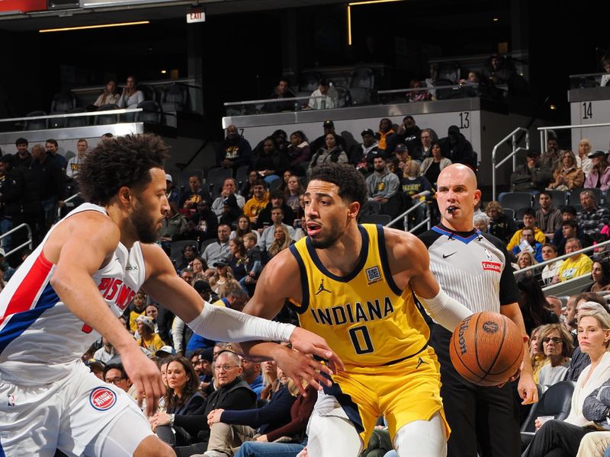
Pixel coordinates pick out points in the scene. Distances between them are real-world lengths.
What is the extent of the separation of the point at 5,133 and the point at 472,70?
1071 cm

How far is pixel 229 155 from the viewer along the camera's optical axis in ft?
65.5

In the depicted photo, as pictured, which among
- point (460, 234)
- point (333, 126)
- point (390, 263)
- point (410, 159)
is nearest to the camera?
point (390, 263)

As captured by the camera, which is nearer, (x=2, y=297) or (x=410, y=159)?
(x=2, y=297)

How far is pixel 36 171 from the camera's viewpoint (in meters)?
17.9

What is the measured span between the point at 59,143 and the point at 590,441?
1712cm

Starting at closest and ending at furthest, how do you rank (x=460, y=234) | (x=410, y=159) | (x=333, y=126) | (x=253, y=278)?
(x=460, y=234) → (x=253, y=278) → (x=410, y=159) → (x=333, y=126)

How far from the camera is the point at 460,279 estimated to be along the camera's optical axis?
6.05m

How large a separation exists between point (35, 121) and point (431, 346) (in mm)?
18321

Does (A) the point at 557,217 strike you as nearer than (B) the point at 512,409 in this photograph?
No

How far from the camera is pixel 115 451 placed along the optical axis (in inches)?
164

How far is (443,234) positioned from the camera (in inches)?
245

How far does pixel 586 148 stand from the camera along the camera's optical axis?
15914 mm

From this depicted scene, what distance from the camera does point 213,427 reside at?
816 centimetres

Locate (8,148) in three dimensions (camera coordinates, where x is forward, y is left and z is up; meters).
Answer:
(22.33, 6.54, 1.77)

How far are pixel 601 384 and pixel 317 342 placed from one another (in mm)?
3646

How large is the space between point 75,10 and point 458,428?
16.5m

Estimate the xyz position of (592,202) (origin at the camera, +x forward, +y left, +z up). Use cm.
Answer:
(1329, -377, 34)

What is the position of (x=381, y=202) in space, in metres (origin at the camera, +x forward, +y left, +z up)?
(15.52, -1.17, 0.39)

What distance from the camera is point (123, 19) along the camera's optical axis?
79.7 feet

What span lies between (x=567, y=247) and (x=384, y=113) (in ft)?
27.4

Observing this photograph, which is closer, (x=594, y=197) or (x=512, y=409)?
(x=512, y=409)

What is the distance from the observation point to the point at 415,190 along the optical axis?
15.7 m
